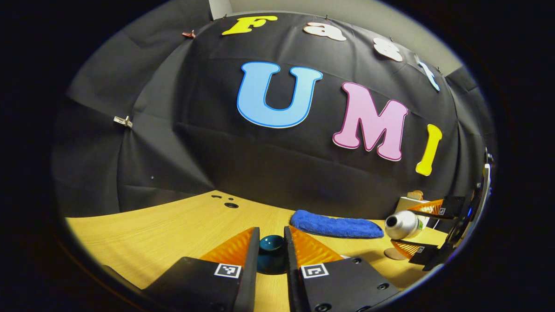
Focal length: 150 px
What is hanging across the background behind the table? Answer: It is a black cloth backdrop with colorful letters on it.
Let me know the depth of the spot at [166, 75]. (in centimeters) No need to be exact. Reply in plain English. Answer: Approximately 45 cm.
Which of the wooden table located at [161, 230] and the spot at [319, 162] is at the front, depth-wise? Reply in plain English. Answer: Should be the wooden table located at [161, 230].
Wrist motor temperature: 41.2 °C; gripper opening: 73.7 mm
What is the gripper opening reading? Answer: The gripper opening reads 73.7 mm.
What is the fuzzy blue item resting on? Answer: The wooden table.
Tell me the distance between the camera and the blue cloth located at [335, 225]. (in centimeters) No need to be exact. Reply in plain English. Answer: 42 cm from the camera.
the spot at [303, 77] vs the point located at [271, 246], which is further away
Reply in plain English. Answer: Probably the spot at [303, 77].
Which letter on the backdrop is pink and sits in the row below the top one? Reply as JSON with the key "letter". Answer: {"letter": "M"}
